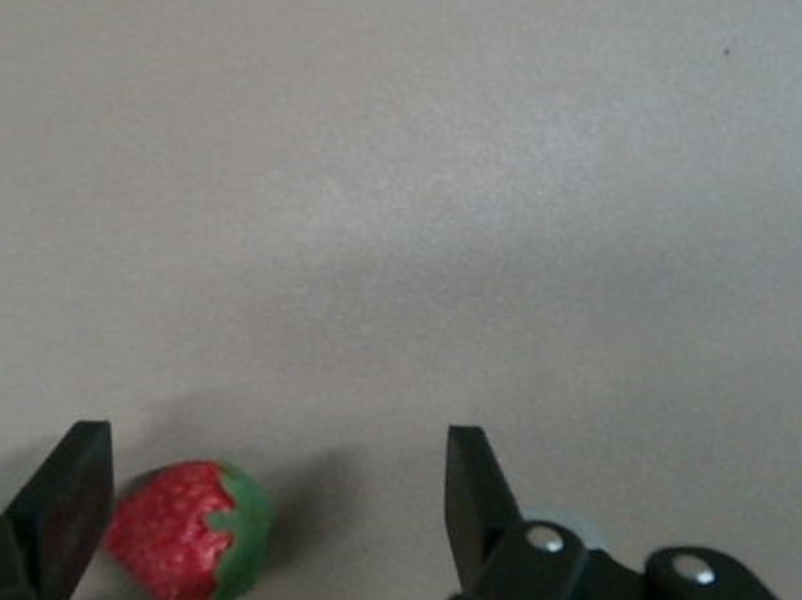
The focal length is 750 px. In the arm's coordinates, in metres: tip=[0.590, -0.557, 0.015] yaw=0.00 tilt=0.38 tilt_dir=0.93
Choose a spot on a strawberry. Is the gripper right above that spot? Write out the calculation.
Strawberry: pixel (185, 535)
Spot straight below the gripper: (265, 470)
Error right in the picture: about -0.020 m
Error up in the picture: about -0.009 m
Picture right, in the arm's axes = (cos(yaw), sin(yaw)) = (cos(0.00), sin(0.00)) = (1.000, 0.000)
Picture up, in the arm's axes = (-sin(yaw), cos(yaw)) = (0.000, 1.000)
Move = error right * picture right + error up * picture up = -0.020 * (1.000, 0.000) + (-0.009) * (0.000, 1.000) = (-0.020, -0.009) m
Goal = tip + move = (0.590, -0.557) + (-0.020, -0.009) = (0.570, -0.566) m
Distance to move = sqrt((-0.020)^2 + (-0.009)^2) = 0.022 m
Lined up (within 0.02 m)? 0.022 >= 0.02, so no
